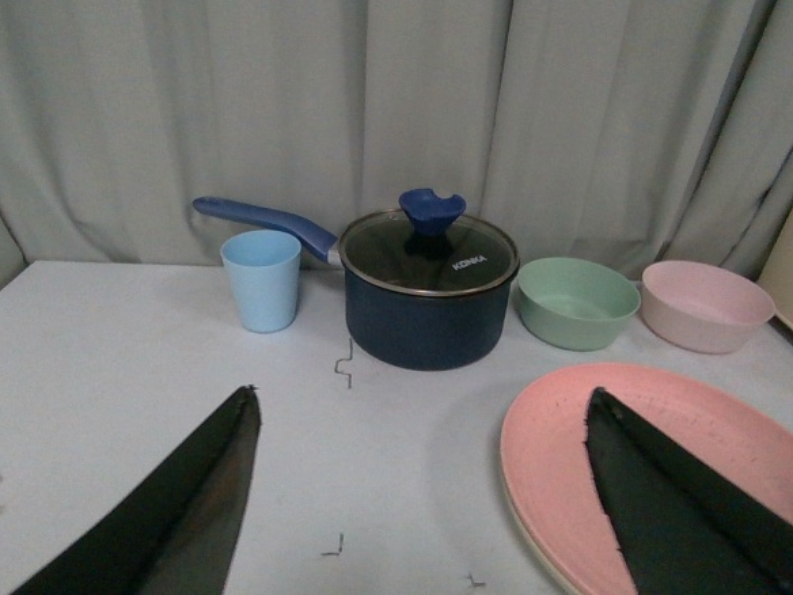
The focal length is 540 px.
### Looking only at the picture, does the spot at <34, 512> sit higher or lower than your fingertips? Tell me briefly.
In the picture, the spot at <34, 512> appears lower than the fingertips.

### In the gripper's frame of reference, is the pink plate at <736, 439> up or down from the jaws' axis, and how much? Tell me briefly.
Move the gripper 24.7 cm down.

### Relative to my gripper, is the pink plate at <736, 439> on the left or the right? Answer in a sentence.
With respect to the fingers, the pink plate at <736, 439> is located on the right.

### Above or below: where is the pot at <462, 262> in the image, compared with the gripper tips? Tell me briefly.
In the image, the pot at <462, 262> is above the gripper tips.

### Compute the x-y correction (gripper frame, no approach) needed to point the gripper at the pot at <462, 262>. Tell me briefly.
Move the gripper 8.2 cm right and 16.0 cm down.

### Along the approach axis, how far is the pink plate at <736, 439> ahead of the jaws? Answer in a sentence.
The along-axis distance from the fingertips to the pink plate at <736, 439> works out to 21.9 cm.

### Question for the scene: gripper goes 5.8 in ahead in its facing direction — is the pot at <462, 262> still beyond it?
yes

